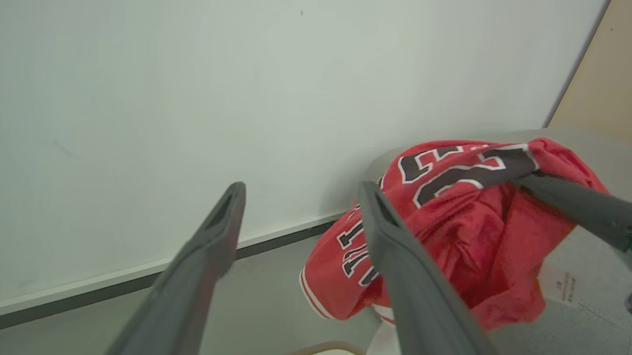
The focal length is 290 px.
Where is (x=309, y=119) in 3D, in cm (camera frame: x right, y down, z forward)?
(-1.4, -12.9, 63.6)

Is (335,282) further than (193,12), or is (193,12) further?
(193,12)

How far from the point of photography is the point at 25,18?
1.065 feet

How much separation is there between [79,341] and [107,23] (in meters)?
0.552

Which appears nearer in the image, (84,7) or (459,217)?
(459,217)

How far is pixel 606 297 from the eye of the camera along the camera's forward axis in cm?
40.4

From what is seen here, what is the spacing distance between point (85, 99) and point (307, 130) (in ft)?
1.354

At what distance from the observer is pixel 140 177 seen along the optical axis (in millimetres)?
508

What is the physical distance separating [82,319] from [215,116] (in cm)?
47.9

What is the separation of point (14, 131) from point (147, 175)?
199mm

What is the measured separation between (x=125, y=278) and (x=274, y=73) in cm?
54.0

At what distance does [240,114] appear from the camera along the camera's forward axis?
1.857 ft

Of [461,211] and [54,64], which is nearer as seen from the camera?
[461,211]

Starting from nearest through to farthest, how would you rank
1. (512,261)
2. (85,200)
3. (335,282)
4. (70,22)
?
1. (512,261)
2. (335,282)
3. (70,22)
4. (85,200)

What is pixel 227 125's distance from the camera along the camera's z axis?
0.562m

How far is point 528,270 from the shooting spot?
0.175 metres

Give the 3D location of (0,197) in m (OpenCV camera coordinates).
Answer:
(-0.490, 0.031, 0.390)

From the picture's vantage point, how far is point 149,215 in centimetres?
55.5

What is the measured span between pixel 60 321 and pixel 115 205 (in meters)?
0.254

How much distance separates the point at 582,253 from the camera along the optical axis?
458 mm

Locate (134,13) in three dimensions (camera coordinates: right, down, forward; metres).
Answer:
(-0.264, -0.241, 0.392)

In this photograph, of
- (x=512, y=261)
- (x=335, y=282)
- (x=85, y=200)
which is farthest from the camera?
(x=85, y=200)

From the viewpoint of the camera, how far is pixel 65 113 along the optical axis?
39.7cm
